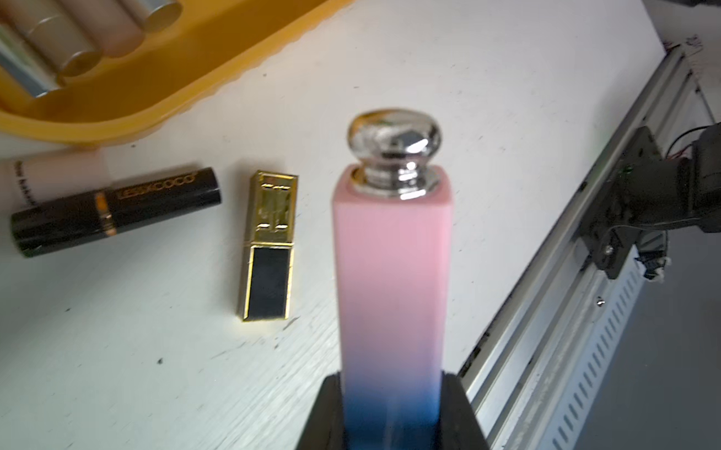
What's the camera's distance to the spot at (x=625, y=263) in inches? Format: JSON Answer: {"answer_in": 15.2}
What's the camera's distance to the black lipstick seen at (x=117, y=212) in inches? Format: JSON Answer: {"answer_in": 7.3}
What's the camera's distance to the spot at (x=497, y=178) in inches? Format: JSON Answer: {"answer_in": 12.4}
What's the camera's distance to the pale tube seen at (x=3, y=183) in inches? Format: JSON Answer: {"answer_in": 6.9}
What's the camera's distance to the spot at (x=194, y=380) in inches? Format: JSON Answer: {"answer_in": 8.4}
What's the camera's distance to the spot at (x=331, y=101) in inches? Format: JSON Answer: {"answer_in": 9.9}
